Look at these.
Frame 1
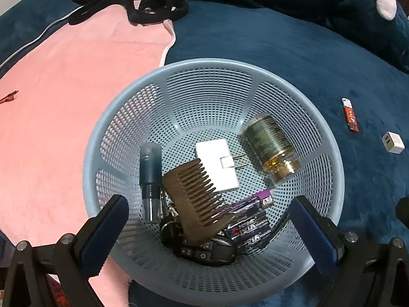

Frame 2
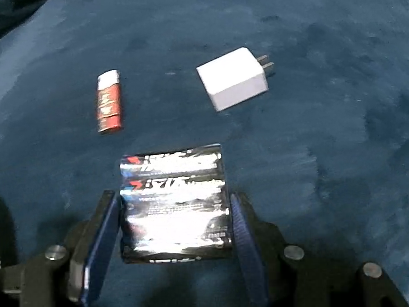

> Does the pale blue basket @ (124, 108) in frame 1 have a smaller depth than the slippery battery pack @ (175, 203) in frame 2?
No
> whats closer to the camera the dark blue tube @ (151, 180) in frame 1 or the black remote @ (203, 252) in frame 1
The black remote
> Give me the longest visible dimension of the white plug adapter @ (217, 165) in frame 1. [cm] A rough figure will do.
6 cm
